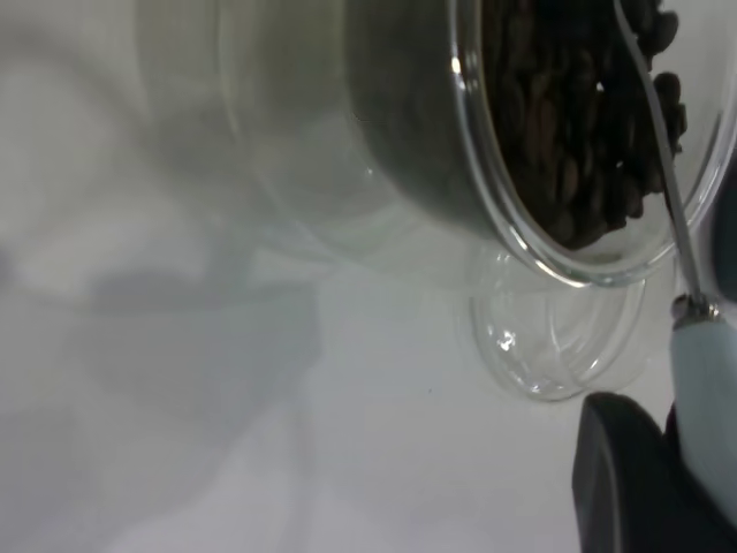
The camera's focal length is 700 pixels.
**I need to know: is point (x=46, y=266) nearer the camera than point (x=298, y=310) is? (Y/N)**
Y

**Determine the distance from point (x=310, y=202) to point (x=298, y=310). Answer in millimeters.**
30

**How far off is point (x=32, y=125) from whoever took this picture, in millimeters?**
144

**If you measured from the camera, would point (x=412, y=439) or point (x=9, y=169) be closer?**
point (x=9, y=169)

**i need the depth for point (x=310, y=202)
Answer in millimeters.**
188

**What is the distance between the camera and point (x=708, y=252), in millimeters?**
318

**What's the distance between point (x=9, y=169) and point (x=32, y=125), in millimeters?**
10

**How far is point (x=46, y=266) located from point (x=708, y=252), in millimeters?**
275

